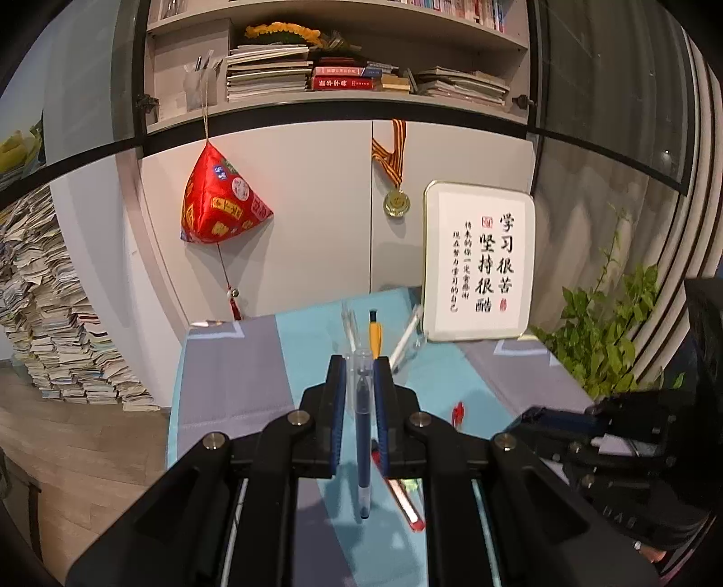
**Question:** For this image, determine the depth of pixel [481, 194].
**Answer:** Its depth is about 14.7 inches.

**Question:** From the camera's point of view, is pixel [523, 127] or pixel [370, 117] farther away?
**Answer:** Pixel [523, 127] is the more distant one.

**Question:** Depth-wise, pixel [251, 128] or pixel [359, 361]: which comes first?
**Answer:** The nearer one is pixel [359, 361].

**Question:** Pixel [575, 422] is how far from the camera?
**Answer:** It's 4.6 inches away.

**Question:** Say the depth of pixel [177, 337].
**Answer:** 23.5 inches.

